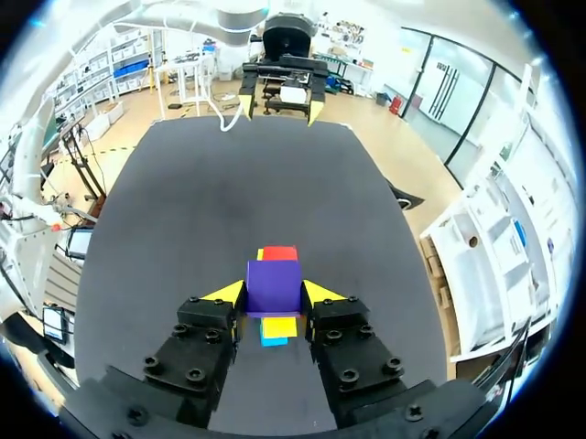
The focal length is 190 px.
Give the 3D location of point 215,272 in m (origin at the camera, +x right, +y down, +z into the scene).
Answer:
(-0.095, 0.086, 0.263)

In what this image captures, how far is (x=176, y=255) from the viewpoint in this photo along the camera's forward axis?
0.873 feet

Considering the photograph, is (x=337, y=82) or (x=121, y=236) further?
(x=337, y=82)

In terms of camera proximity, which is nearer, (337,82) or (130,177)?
(130,177)

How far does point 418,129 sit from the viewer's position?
298.1 cm

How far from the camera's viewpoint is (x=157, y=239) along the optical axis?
27.5 centimetres

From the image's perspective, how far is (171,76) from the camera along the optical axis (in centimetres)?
284.2

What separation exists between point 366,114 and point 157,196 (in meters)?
3.470

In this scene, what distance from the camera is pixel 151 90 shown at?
2.752m

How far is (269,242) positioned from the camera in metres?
0.305

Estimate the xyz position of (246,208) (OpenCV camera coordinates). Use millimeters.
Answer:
(-60, -9, 341)

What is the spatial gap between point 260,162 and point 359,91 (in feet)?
14.845

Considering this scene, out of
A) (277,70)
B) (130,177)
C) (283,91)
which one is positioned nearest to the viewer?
(277,70)

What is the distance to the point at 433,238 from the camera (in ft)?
3.901

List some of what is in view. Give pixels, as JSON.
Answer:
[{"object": "purple cube", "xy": [272, 285]}, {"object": "red cubes", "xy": [280, 254]}]

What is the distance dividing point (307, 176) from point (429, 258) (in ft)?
4.693

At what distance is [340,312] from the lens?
72 mm

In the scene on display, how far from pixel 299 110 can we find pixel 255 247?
2.271 m
